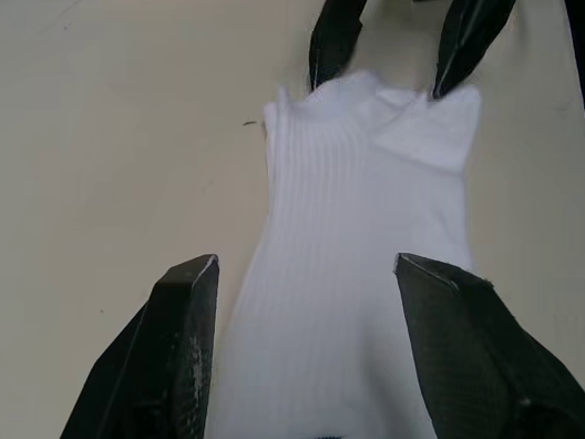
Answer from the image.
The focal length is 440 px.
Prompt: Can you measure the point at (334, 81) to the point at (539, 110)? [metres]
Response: Approximately 0.11 m

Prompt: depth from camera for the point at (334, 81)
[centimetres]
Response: Approximately 26 cm

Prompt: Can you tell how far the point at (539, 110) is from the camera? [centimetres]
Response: Approximately 23 cm

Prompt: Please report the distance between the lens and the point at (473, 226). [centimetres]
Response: Approximately 19 cm

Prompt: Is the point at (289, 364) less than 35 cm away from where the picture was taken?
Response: Yes

